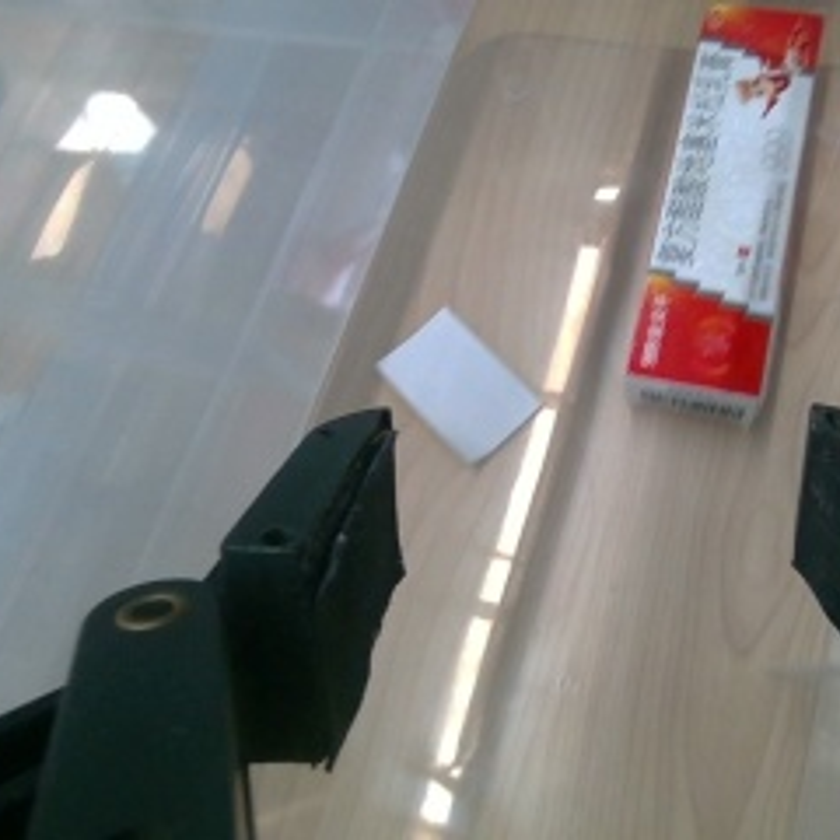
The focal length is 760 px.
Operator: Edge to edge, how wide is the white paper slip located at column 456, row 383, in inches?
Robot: That'd be about 1.3 inches.
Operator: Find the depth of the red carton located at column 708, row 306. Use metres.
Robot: Roughly 0.227 metres from the viewpoint.
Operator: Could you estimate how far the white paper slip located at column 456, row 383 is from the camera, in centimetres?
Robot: It's about 25.9 centimetres away.
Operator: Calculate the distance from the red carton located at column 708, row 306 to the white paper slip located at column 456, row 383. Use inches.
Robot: Around 3.4 inches.
